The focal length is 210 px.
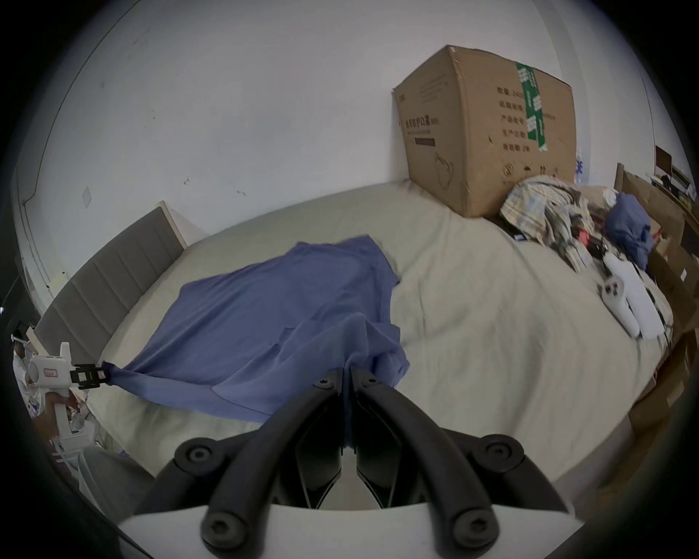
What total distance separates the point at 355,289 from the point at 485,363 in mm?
233

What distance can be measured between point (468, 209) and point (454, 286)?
320 mm

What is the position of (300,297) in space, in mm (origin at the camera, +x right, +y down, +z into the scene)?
(-89, 32, 366)

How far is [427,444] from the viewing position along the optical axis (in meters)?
0.045

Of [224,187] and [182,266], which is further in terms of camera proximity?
[224,187]

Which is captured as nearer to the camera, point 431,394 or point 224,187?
point 431,394

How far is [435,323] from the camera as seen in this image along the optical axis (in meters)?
0.285

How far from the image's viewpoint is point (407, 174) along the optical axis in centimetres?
99.9

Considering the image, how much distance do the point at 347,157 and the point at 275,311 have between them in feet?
2.985

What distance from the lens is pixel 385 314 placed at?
1.033 ft

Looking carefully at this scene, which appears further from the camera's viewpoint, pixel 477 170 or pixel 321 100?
pixel 321 100

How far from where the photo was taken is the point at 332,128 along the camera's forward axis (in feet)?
2.781

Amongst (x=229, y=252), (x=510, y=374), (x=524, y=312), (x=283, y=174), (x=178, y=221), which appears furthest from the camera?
(x=178, y=221)

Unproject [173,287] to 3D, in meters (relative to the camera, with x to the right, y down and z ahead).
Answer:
(-0.710, 0.029, 0.637)

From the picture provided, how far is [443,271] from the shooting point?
14.39 inches

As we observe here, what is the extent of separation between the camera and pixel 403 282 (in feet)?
1.209

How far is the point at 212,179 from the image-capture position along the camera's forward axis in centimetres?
93.8

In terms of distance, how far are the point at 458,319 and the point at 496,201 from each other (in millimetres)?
444

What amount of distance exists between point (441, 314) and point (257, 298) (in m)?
0.346

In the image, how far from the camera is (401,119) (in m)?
0.796

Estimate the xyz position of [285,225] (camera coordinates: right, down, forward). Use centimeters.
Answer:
(-25.7, -21.8, 78.7)

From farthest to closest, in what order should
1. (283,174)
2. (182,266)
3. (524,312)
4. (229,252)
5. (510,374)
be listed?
(283,174)
(182,266)
(229,252)
(524,312)
(510,374)
